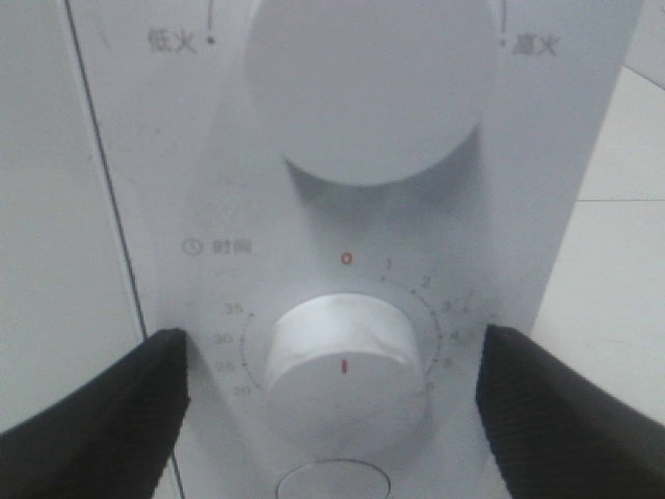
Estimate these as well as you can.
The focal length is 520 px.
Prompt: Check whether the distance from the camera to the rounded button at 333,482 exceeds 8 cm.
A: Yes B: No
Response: A: Yes

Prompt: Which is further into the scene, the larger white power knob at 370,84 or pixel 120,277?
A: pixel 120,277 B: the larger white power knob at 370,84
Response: A: pixel 120,277

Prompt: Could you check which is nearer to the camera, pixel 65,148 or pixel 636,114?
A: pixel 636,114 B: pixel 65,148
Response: B: pixel 65,148

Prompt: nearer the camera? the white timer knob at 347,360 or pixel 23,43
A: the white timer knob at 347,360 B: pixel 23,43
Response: B: pixel 23,43

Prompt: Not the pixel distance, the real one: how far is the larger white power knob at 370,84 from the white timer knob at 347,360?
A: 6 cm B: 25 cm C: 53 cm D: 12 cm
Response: A: 6 cm

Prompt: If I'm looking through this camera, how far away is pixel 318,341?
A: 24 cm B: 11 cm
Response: B: 11 cm

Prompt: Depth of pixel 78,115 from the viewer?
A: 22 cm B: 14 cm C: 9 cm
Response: C: 9 cm

